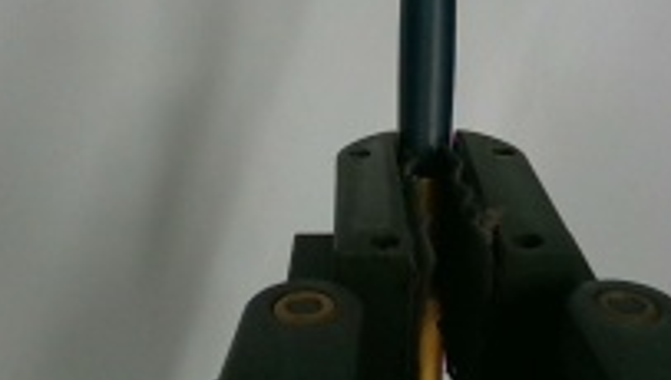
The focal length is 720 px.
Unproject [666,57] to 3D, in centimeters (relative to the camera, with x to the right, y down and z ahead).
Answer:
(9.9, -4.0, 21.1)

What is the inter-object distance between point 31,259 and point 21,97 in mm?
46

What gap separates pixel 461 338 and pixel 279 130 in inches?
5.09

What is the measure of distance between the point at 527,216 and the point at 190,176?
0.139 meters

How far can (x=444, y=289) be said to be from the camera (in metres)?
0.094

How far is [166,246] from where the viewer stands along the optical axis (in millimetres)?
210

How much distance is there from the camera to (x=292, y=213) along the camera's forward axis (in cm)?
21.0

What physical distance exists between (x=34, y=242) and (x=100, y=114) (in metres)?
0.042

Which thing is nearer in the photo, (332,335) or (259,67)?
(332,335)

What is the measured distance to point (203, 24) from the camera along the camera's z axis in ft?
0.660

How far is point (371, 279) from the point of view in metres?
0.078

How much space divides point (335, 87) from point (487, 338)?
0.446 feet

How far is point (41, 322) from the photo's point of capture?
8.29 inches

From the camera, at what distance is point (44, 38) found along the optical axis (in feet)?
0.654

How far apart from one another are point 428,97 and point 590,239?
141mm

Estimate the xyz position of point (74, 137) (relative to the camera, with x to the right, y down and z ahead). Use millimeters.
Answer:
(-73, -15, 204)

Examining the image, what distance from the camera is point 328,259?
0.287 ft

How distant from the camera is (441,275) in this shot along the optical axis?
0.311 ft

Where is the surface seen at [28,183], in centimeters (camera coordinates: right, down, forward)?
(-8.7, -0.2, 20.5)

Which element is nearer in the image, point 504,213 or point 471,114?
point 504,213

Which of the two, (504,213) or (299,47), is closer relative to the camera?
(504,213)
